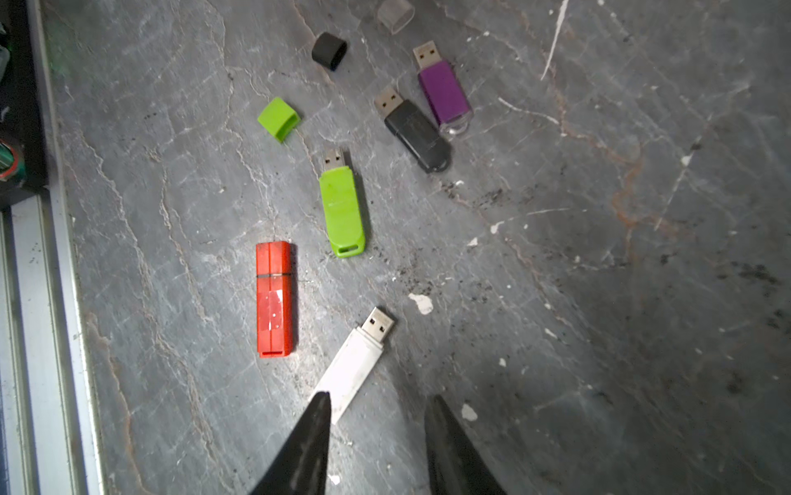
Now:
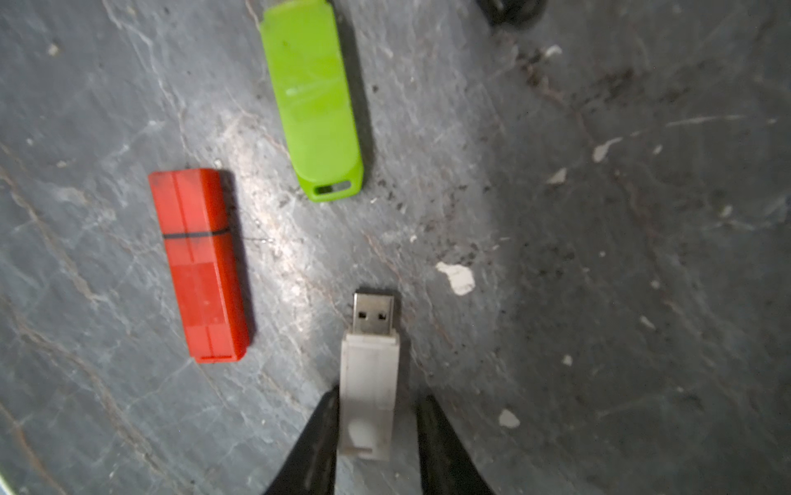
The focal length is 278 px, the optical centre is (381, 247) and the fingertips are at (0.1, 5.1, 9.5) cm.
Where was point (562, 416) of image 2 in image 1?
[508, 410]
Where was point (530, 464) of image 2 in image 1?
[491, 456]
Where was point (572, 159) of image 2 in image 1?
[479, 232]
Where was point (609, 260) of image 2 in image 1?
[514, 290]
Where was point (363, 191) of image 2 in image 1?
[365, 252]
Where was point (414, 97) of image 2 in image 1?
[391, 205]
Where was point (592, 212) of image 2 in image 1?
[496, 261]
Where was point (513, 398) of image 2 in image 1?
[469, 394]
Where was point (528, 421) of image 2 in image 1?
[483, 415]
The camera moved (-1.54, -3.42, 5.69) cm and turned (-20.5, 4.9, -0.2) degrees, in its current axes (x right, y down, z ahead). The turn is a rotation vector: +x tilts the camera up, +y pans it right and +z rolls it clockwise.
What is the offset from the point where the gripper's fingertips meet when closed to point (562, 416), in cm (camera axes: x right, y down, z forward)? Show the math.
In image 1: (508, 410)
Lens distortion: small
Without the rotation = (508, 410) rotated by (20.5, -4.9, 0.2) degrees = (466, 293)
Disparity in y = 293 - 416 = -123 px
Pixels from centre = 293 - 247 = 46 px
Depth = (focal length × move down - pixels from centre × move ahead) / disparity = (278 × (-3.42) - 46 × 5.69) / (-123) = (-950.76 - 261.74) / (-123) = -1212.5 / (-123) = 9.9 cm
Right of the camera ≈ 6.4 cm
Down from the camera ≈ 5.6 cm
From the fingertips = (right, down, depth) - fingertips = (6.4, 5.6, 9.9) - (0.1, 5.1, 9.5) = (6.3, 0.5, 0.4) cm
Is that point where the fingertips would close? no
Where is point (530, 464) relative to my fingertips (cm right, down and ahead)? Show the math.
In image 1: (491, 456)
Lens distortion: small
Without the rotation = (491, 456) rotated by (20.5, -4.9, 0.2) degrees = (448, 326)
Disparity in y = 326 - 464 = -138 px
Pixels from centre = 326 - 247 = 79 px
Depth = (focal length × move down - pixels from centre × move ahead) / disparity = (278 × (-3.42) - 79 × 5.69) / (-138) = (-950.76 - 449.51) / (-138) = -1400.27 / (-138) = 10.1 cm
Right of the camera ≈ 5.5 cm
Down from the camera ≈ 7.4 cm
From the fingertips = (right, down, depth) - fingertips = (5.5, 7.4, 10.1) - (0.1, 5.1, 9.5) = (5.4, 2.3, 0.6) cm
Is that point where the fingertips would close? no
